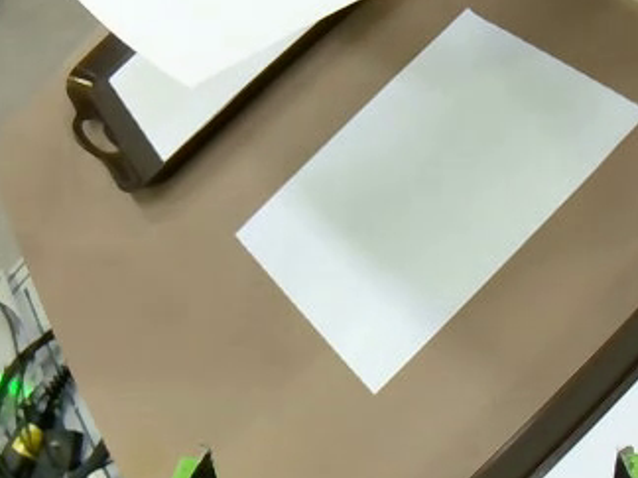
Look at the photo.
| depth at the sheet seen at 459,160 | 560 mm |
